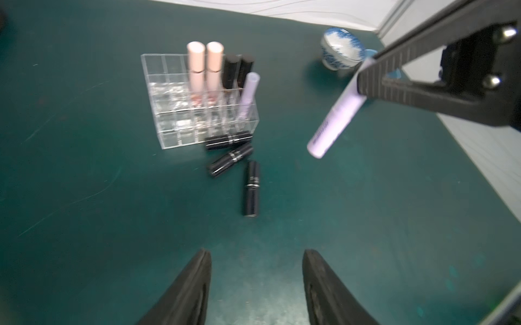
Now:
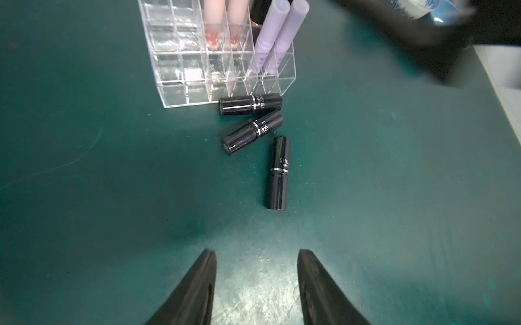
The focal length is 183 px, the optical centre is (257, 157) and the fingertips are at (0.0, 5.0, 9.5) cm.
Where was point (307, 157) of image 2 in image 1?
[276, 176]
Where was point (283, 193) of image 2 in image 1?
[256, 202]
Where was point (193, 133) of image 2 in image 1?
[185, 165]
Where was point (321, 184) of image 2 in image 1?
[289, 195]
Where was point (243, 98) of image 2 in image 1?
[222, 136]
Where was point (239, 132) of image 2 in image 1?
[220, 161]
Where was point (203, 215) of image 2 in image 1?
[195, 225]
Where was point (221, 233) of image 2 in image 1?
[209, 238]
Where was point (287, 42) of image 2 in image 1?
[249, 98]
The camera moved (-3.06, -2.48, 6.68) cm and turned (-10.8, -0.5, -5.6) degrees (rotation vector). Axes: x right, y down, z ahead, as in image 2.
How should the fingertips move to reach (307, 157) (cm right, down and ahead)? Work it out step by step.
In image 1: (276, 176)
Lens distortion: small
Corrected for the turn = (276, 176) rotated by (10.8, 0.5, 5.6) degrees = (277, 143)
Parallax in x = 277 - 307 = -30 px
Pixels from centre = 277 - 257 = 20 px
Depth = (focal length · move right - pixels from centre · move ahead) / parallax = (183 · (-3.06) - 20 · 6.68) / (-30) = (-559.98 - 133.6) / (-30) = -693.58 / (-30) = 23.1 cm
Right of the camera = (x - centre x) · depth / focal length = (307 - 257) · 23.1 / 183 = 6.3 cm
Down from the camera = (y - centre y) · depth / focal length = (157 - 157) · 23.1 / 183 = 0.0 cm
Offset = (right, down, depth) - fingertips = (6.3, 0.0, 23.1) - (0.0, 5.0, 9.5) = (6.3, -5.0, 13.6) cm
Between the fingers? no
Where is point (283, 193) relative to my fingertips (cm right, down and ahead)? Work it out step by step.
In image 1: (256, 202)
Lens distortion: small
Corrected for the turn = (256, 202) rotated by (10.8, 0.5, 5.6) degrees = (255, 166)
Parallax in x = 255 - 283 = -28 px
Pixels from centre = 255 - 257 = -2 px
Depth = (focal length · move right - pixels from centre · move ahead) / parallax = (183 · (-3.06) - (-2) · 6.68) / (-28) = (-559.98 - (-13.36)) / (-28) = -546.62 / (-28) = 19.5 cm
Right of the camera ≈ 2.8 cm
Down from the camera ≈ 3.6 cm
Offset = (right, down, depth) - fingertips = (2.8, 3.6, 19.5) - (0.0, 5.0, 9.5) = (2.8, -1.4, 10.0) cm
Between the fingers? no
